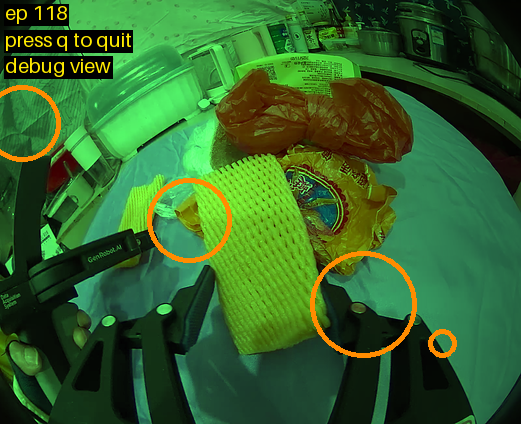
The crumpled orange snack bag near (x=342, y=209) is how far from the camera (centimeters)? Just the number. 13.4
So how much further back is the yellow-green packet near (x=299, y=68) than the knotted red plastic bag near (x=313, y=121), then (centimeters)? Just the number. 3.8
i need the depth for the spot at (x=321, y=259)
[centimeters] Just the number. 11.5
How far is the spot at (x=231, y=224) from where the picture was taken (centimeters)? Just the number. 12.5
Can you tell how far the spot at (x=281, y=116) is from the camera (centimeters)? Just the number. 13.0
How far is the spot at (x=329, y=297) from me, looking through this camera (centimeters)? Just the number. 8.5
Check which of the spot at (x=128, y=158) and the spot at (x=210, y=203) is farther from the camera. spot at (x=128, y=158)
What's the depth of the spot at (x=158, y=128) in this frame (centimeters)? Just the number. 54.5
